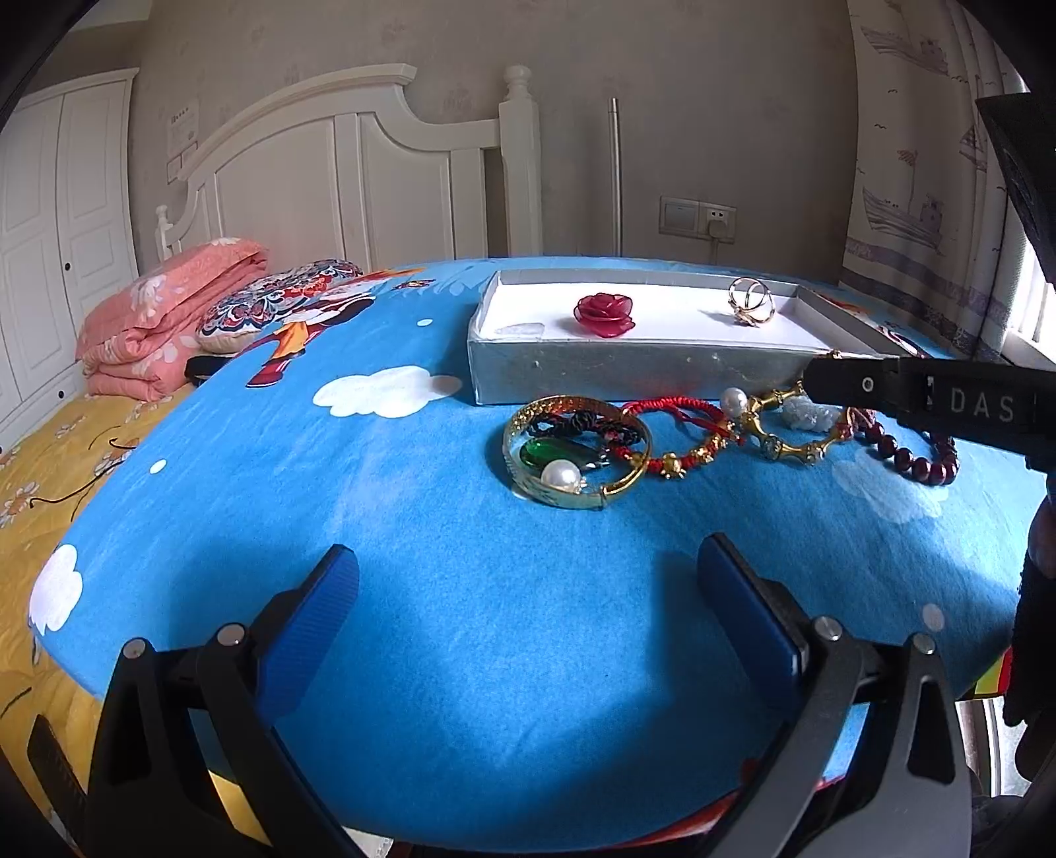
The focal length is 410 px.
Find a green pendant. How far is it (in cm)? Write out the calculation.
Pixel: (536, 451)
Endpoints: (519, 455), (605, 452)
Size in pixels = √((605 − 519)² + (455 − 452)²) = 86 px
Actual size ≈ 3.3 cm
Distance = focal length × actual size ÷ size in pixels = 410 × 3.3 ÷ 86 = 15.7 cm
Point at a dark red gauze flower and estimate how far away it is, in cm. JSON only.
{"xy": [602, 314], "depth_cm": 25.8}
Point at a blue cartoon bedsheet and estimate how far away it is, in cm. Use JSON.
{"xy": [529, 677], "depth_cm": 8.8}
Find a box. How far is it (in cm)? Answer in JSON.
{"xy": [684, 346], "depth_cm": 17.6}
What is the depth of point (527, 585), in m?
0.113
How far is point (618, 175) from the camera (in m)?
0.674
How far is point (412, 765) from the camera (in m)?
0.068
